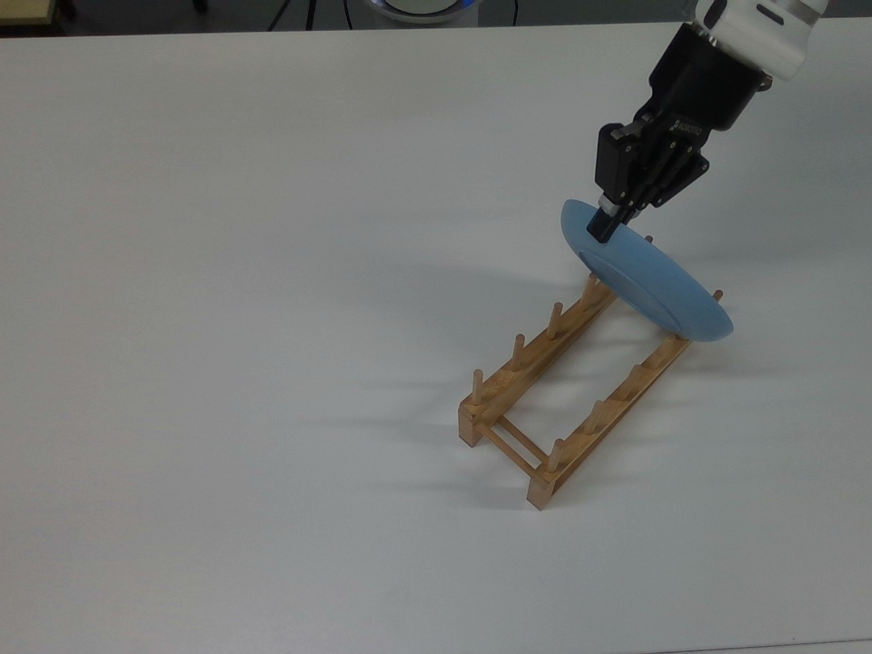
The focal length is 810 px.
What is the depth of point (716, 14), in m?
0.539
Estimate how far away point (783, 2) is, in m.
0.551
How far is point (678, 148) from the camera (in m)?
0.645
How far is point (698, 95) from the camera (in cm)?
59.2
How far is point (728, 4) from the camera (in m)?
0.525
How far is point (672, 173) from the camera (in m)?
0.655
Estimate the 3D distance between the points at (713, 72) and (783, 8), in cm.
6.1
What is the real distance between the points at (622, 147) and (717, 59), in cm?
8.9
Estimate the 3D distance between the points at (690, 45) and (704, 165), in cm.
12.2
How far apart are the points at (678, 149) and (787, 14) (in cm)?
13.1
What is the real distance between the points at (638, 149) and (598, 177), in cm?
3.9
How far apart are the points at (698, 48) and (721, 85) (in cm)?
3.1
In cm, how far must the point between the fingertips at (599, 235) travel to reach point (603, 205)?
3.2
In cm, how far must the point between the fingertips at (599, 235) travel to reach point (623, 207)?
3.8
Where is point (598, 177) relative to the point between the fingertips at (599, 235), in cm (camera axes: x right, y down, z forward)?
-0.7, -4.2, -4.2
